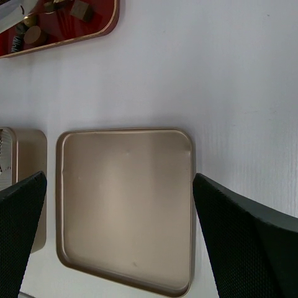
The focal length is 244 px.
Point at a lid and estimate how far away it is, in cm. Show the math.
Pixel: (128, 205)
Opposite edges: (125, 128), (125, 284)
Apparent size = 284 - 128 = 156 px
Physical size ≈ 19.1 cm
Depth = focal length * physical size / apparent size = 244 * 19.1 / 156 = 29.9 cm
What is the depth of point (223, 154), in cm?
24.8
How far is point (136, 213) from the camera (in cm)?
29.2
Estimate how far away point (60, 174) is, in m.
0.344
